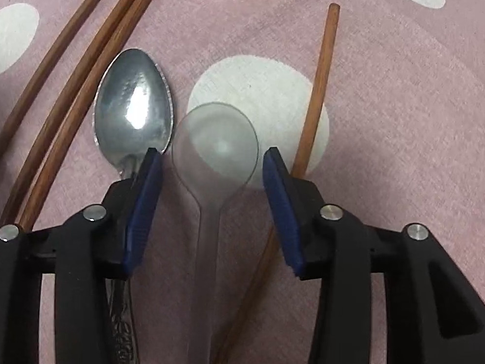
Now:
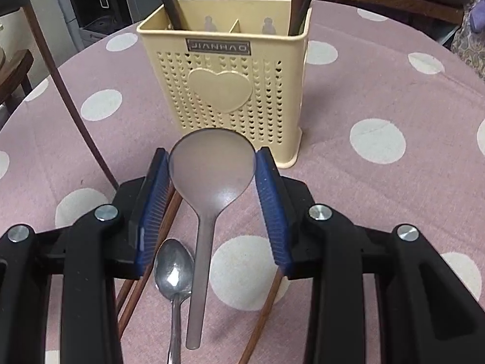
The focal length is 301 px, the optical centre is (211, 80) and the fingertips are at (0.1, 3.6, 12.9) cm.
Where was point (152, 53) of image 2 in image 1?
out of view
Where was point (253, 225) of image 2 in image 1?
[262, 44]
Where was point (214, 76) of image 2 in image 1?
out of view
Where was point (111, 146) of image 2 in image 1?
out of view
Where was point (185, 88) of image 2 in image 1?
out of view
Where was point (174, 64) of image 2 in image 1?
out of view
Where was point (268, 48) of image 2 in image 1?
out of view
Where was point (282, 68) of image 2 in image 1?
out of view
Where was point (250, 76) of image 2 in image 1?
out of view
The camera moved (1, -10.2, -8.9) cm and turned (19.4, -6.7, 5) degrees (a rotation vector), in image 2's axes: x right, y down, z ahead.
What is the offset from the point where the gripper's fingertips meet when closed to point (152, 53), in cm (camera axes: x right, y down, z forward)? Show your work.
Match in image 1: out of view, so can't triangulate
Depth ≈ 26.4 cm
Right of the camera = (x − centre x) × depth ÷ focal length = (152 − 211) × 26.4 ÷ 301 = -5.2 cm
Down from the camera = (y − centre y) × depth ÷ focal length = (53 − 80) × 26.4 ÷ 301 = -2.4 cm
Offset = (right, down, depth) − fingertips = (-5.2, -2.4, 26.4) − (0.1, 3.6, 12.9) = (-5.3, -6.0, 13.5) cm
Is that point where the fingertips would close? no
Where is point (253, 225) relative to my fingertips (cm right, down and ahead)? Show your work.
Match in image 1: (262, 44)
Lens distortion: too large to triangulate
Depth ≈ 25.1 cm
Right of the camera ≈ 3.8 cm
Down from the camera ≈ 13.4 cm
Offset = (right, down, depth) − fingertips = (3.8, 13.4, 25.1) − (0.1, 3.6, 12.9) = (3.7, 9.8, 12.2) cm
Is that point where the fingertips would close? no
